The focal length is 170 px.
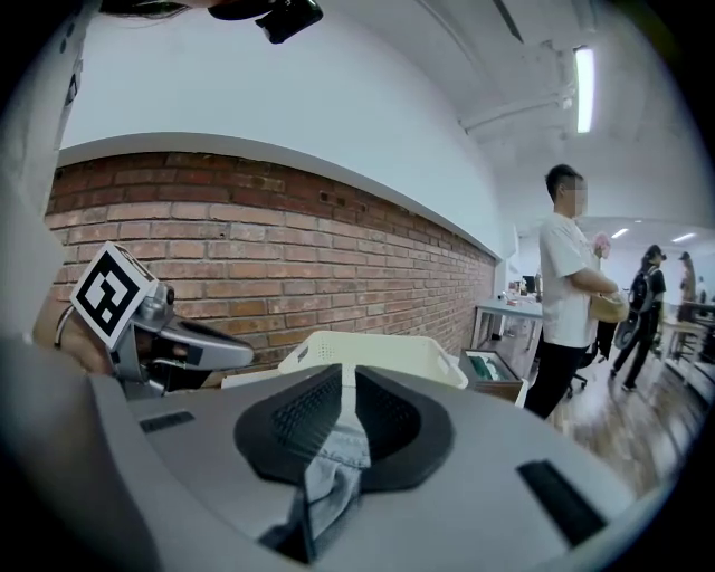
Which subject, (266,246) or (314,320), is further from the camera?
(314,320)

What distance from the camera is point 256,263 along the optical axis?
1.594 feet

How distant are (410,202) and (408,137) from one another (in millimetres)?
365

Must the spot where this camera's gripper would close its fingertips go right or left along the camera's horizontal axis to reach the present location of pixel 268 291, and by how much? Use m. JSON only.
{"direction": "left", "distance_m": 0.262}

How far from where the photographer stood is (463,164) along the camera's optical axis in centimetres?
111.7

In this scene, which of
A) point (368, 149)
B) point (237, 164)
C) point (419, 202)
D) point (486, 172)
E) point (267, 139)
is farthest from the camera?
point (486, 172)

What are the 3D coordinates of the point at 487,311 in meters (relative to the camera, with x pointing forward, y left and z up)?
(1.659, -1.595, -0.307)

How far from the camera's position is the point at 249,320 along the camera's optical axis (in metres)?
0.483

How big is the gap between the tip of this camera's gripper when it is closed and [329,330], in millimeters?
564

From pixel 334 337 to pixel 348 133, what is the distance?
71.0 centimetres

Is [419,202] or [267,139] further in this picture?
[419,202]

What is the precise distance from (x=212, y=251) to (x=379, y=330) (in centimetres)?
74.7

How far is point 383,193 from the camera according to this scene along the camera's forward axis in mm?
665

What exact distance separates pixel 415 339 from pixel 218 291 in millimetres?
603

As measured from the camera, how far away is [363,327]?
750mm

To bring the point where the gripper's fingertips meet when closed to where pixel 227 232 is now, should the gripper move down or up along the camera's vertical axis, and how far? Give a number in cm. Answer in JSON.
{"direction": "up", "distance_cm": 20.9}

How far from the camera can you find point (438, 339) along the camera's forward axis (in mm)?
1200

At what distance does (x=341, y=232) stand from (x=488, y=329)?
297.8 centimetres

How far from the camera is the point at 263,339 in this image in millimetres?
508

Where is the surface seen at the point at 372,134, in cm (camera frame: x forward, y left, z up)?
(54.6, -8.4, 60.8)

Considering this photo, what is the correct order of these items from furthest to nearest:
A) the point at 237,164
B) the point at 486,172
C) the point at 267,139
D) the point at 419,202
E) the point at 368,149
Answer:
the point at 486,172
the point at 419,202
the point at 368,149
the point at 237,164
the point at 267,139

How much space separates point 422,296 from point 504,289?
251.3 cm

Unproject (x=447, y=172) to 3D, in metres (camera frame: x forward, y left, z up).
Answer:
(0.920, -0.641, 0.755)

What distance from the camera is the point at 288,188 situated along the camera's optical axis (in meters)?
0.519

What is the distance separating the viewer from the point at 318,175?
57.6 cm

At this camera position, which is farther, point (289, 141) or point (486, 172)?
point (486, 172)

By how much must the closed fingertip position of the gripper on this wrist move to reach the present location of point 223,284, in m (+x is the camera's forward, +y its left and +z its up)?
(0.327, 0.374, 0.055)
